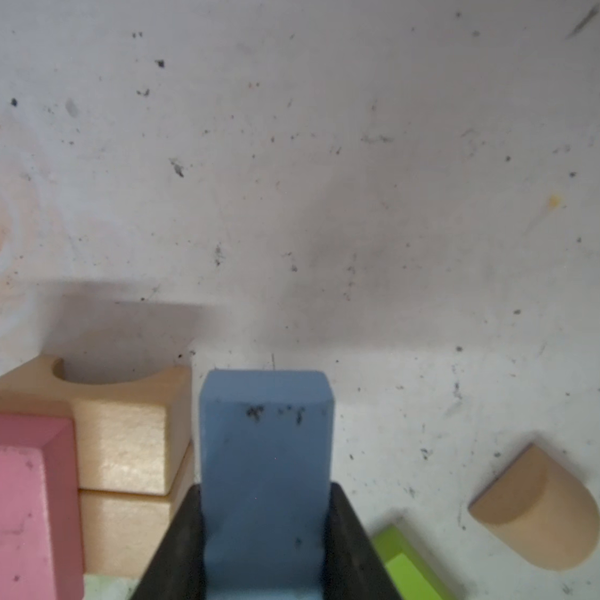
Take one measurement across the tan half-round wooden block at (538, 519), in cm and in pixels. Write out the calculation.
Actual span ≈ 3.4 cm
Edge pixels: (513, 550), (576, 476)
Span in the image = √((576 − 513)² + (550 − 476)²) = 97 px
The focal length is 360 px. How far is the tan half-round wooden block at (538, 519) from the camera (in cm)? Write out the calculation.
Depth = focal length × actual span / span in the image = 360 × 3.4 / 97 = 12.6 cm
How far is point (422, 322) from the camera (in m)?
0.13
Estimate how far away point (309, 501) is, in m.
0.08
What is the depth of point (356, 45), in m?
0.11
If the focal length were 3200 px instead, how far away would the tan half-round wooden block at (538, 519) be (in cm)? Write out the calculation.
Depth = focal length × actual span / span in the image = 3200 × 3.4 / 97 = 112.2 cm
